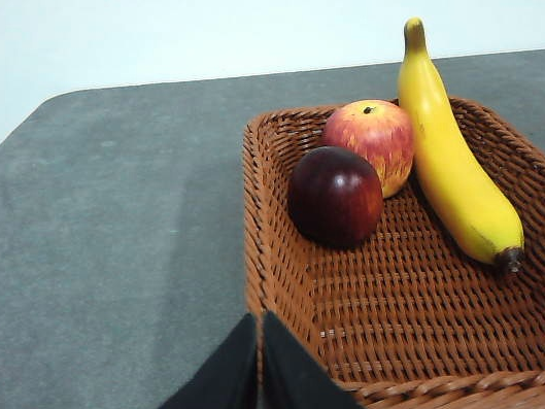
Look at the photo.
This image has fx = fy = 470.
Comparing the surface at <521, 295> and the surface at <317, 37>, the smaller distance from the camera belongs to the surface at <521, 295>.
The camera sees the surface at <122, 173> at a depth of 45.2 cm.
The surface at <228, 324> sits 27.9 cm from the camera.
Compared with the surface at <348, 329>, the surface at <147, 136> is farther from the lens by 26.8 cm.
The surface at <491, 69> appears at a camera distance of 64.7 cm.
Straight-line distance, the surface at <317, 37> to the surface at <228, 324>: 51.5 cm.
